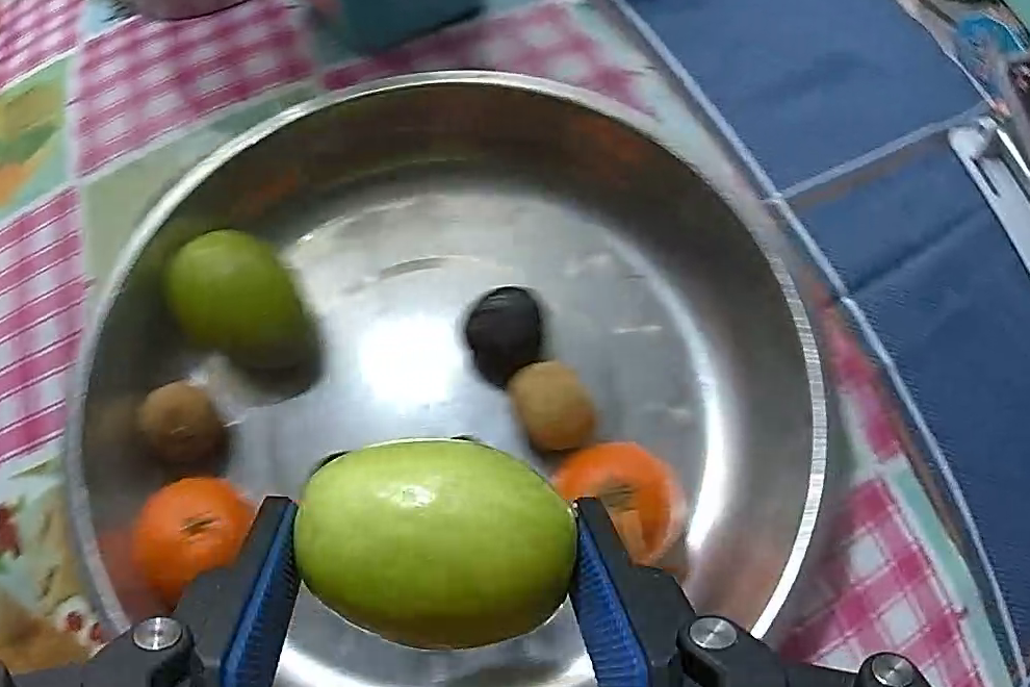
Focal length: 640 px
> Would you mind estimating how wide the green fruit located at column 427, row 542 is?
4.8 cm
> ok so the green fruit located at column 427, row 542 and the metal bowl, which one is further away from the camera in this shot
the metal bowl
